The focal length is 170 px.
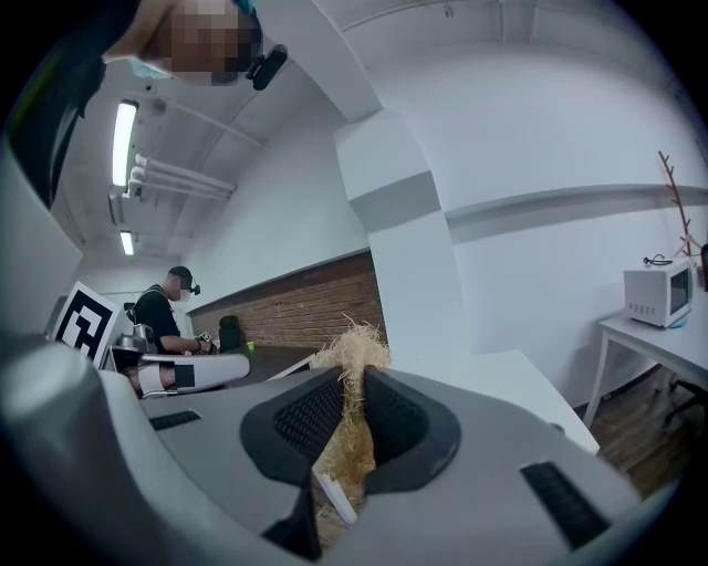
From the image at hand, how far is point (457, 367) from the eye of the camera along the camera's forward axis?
61.9 centimetres

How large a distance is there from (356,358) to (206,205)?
3.609 meters

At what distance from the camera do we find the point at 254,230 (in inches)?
59.25

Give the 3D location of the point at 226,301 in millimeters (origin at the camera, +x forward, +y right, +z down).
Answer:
(2192, -1956, 254)

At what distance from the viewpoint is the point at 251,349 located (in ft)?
5.284

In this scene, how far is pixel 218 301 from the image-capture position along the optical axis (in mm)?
2214

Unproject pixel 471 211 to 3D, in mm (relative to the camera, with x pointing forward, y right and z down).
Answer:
(765, 643, -400)

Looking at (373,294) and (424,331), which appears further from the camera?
(373,294)

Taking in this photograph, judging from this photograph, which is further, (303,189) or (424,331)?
(303,189)

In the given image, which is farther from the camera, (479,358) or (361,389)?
(479,358)

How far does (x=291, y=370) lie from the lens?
3.560 ft

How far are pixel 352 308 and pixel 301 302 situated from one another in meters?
0.506

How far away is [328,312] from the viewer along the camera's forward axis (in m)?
1.296

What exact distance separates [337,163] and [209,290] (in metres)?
2.663

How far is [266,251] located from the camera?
1.416 meters

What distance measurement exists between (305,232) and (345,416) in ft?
4.076

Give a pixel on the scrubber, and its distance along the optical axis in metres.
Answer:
[351,365], 0.102 metres

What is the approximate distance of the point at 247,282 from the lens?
1.595 m
